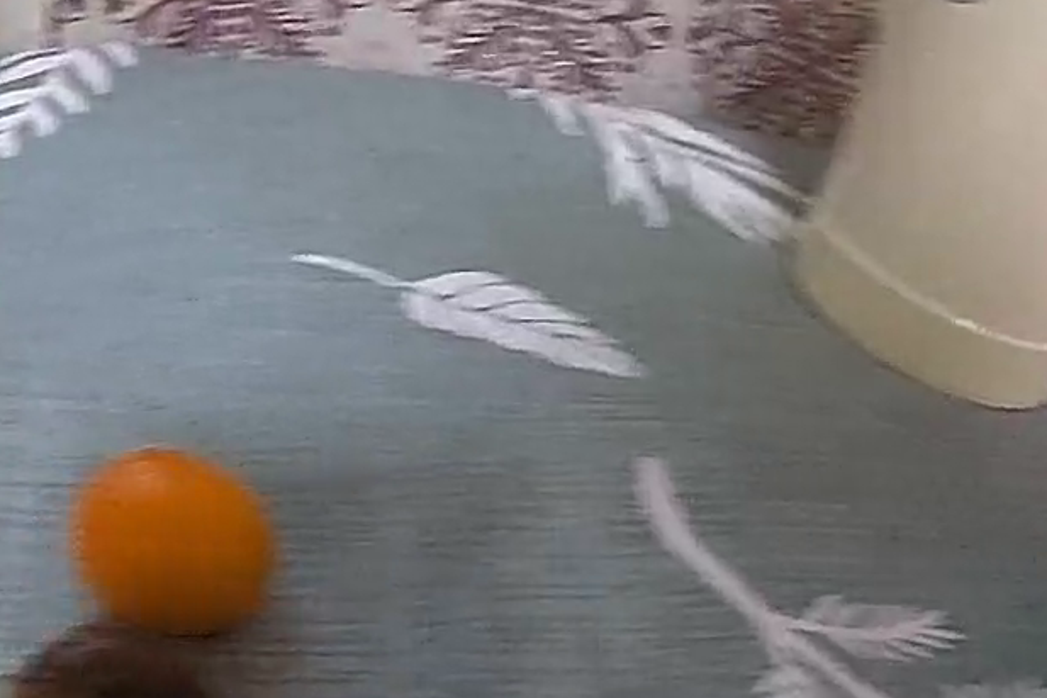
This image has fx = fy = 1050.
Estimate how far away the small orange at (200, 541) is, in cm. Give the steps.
Physical size ≈ 4.1 cm
Endpoints: (70, 541), (274, 541)
Apparent size = 274 − 70 = 204 px
Depth = focal length × physical size ÷ apparent size = 1050 × 4.1 ÷ 204 = 21.1 cm
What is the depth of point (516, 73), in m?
0.533
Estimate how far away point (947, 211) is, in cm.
32.0
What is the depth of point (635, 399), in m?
0.296
